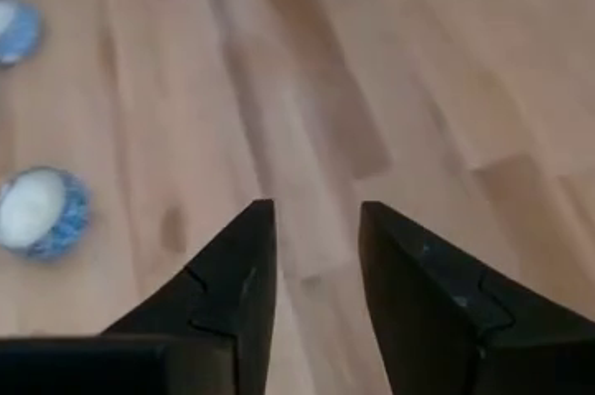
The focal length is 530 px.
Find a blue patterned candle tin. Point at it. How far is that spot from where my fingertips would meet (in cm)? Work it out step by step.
Where the fingertips would meet: at (326, 220), depth ~ 10.9 cm
Blue patterned candle tin: at (40, 209), depth ~ 35.3 cm
Forward = object depth - fingertip depth = 35.3 - 10.9 = 24.4 cm
Right of the fingertips ~ -16.7 cm
Down from the fingertips ~ 3.5 cm
Total distance = sqrt(forward**2 + right**2 + down**2) = sqrt(24.4**2 + (-16.7)**2 + 3.5**2) = 29.8 cm
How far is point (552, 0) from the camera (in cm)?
37.5
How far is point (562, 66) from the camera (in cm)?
35.1
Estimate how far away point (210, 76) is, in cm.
41.3
